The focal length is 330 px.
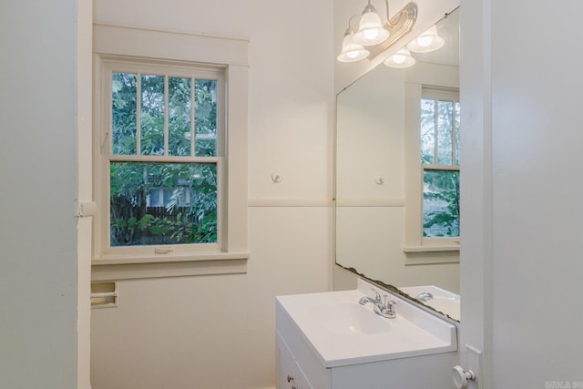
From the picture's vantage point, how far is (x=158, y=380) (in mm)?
1886

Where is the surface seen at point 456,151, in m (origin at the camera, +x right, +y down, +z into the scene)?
(0.56, -0.14, 1.11)

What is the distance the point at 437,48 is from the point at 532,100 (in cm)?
55

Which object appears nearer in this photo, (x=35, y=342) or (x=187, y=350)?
(x=35, y=342)

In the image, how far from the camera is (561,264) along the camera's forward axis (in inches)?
28.5

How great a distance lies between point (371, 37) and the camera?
58.1 inches

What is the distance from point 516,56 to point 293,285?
5.44ft

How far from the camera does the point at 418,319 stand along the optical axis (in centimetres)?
127

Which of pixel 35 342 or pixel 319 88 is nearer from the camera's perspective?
pixel 35 342

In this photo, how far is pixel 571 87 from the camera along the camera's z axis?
2.31ft

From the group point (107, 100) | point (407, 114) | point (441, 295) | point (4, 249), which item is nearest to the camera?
point (4, 249)

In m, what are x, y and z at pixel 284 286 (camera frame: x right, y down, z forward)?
(-0.04, 0.58, 2.08)

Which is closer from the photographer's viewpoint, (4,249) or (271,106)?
(4,249)

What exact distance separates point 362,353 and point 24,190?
1.15m

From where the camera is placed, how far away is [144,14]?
1869 mm

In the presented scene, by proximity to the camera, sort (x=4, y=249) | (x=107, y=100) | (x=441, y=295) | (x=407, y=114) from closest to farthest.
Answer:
1. (x=4, y=249)
2. (x=441, y=295)
3. (x=407, y=114)
4. (x=107, y=100)

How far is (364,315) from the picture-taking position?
1.46 meters

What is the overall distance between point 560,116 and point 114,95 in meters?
2.02

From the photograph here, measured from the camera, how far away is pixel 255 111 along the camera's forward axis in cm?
201

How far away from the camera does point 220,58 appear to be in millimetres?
1938

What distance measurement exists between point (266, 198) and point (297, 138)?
1.40ft

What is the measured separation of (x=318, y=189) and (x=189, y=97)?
966 millimetres

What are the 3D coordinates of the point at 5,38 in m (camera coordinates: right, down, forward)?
(-0.86, -0.47, 0.99)
